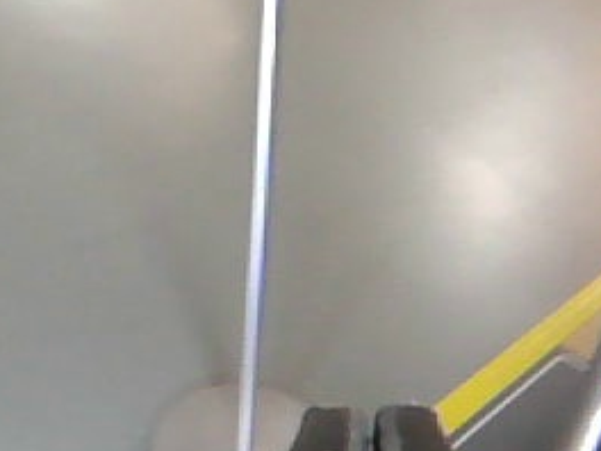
- How much further from the camera does point column 174, row 19 appear to be than point column 470, row 424 (metres)? Digits only.
= 0.93
- How far away does point column 451, row 299 sit from the point where this was shot (metres)? Digits only.
= 2.01
- Let me know the depth of point column 51, row 17. (in metres) Digits only.
= 2.62
- Give me the depth of point column 369, row 144. (in metres) Digits only.
= 2.38
- Tell me how far into the scene point column 262, row 187 sits, measured from the camera. (in metres) Digits only.
= 1.30
- distance camera point column 322, row 142
(in metres) Digits only.
= 2.37
- need distance point column 369, row 144 to point column 451, row 299
(in metres) Digits only.
= 0.50
- Between point column 51, row 17 and point column 262, row 187, what's the distance (metres)? Digits only.
= 1.49
